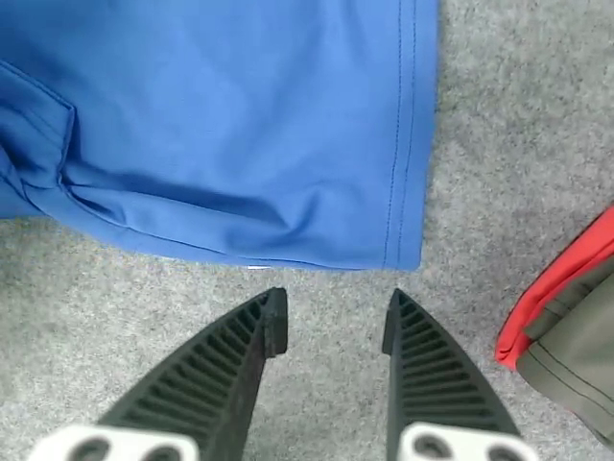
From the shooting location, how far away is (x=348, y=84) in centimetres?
23.2

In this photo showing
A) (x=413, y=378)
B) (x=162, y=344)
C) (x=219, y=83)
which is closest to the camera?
(x=413, y=378)

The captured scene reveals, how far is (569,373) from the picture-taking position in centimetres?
21.4

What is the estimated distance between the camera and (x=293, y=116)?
0.766 feet

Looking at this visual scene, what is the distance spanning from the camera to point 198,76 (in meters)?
0.226

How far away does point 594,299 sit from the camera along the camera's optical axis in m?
0.215

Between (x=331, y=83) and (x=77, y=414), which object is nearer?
(x=331, y=83)

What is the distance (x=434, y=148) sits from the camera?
0.241m

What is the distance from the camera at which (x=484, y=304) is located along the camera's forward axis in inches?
10.34

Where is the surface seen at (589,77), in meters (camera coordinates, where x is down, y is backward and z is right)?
(-0.083, -0.235, 0.148)

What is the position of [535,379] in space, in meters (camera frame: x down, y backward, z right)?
(0.077, -0.225, 0.113)

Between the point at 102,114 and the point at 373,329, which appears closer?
the point at 102,114

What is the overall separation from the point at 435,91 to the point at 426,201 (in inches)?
2.33

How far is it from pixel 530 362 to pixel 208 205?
0.627 ft

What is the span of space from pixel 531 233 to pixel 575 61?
9.6 centimetres

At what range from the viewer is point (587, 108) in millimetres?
239

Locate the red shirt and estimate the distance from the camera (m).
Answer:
(541,292), 0.255 m

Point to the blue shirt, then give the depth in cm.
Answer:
[220, 125], 23.1 cm

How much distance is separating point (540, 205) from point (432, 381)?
19.3 centimetres
